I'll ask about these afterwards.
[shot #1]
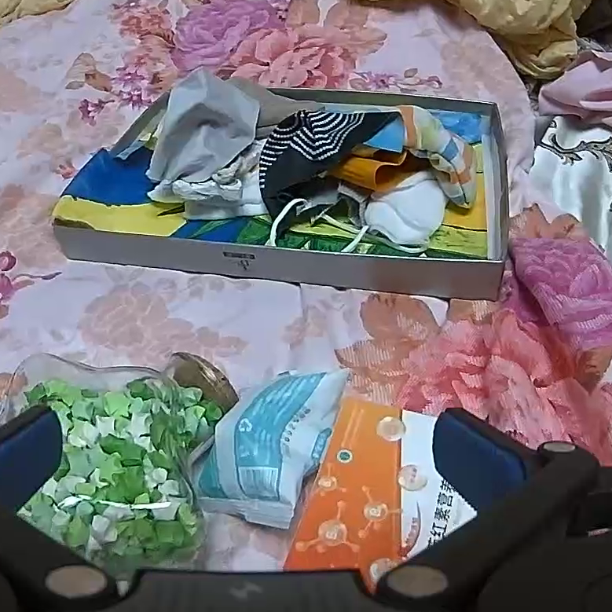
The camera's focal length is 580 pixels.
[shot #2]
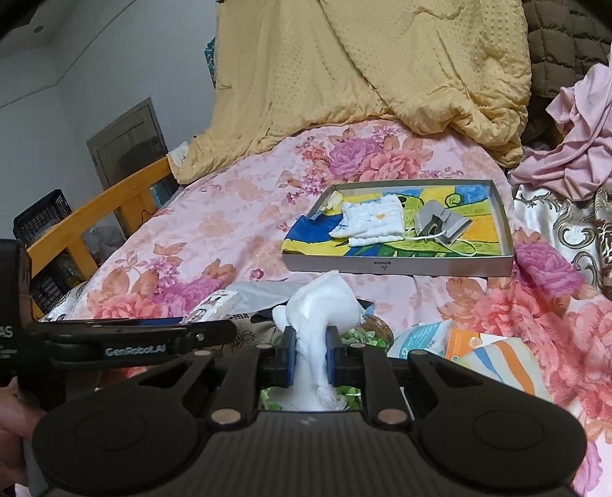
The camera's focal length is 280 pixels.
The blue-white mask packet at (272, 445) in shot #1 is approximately 0.053 m in width.
